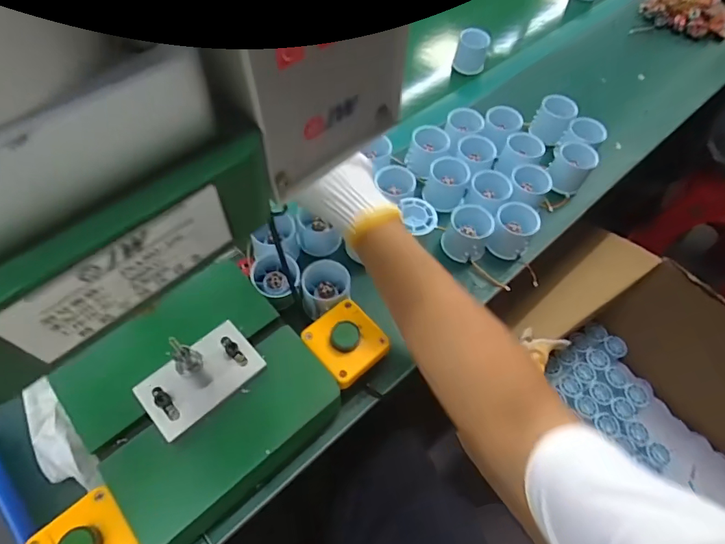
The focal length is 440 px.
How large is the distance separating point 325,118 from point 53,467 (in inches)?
16.41

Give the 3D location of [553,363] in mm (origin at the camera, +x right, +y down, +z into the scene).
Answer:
(493, 235, 1146)

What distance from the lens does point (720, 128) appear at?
3.684 ft

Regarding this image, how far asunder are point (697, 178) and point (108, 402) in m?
1.536

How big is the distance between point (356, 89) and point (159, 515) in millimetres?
347

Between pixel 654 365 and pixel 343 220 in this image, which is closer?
pixel 343 220

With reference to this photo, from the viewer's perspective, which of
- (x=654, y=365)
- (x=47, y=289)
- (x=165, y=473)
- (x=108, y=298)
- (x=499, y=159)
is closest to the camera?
(x=47, y=289)

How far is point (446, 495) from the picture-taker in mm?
594

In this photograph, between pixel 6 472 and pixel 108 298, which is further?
pixel 6 472

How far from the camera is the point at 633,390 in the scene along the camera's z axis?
3.687 feet

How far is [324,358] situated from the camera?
0.426 meters

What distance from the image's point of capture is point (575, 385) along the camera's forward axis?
1.118m

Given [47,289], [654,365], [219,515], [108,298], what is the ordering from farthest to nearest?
[654,365] > [219,515] > [108,298] > [47,289]

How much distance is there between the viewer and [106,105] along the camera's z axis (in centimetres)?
12.4

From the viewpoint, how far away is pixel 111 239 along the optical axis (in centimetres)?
13.8

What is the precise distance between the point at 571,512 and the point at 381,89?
27.6 centimetres

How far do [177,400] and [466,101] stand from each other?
69.2 centimetres

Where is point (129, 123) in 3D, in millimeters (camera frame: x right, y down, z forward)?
(-70, -45, 133)

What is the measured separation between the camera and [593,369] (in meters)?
1.143

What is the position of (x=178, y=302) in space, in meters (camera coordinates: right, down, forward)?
(-0.190, 0.032, 0.458)

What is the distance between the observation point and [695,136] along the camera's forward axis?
3.943 ft

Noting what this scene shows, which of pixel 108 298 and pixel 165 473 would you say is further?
pixel 165 473

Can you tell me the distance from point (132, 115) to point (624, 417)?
125.1 cm
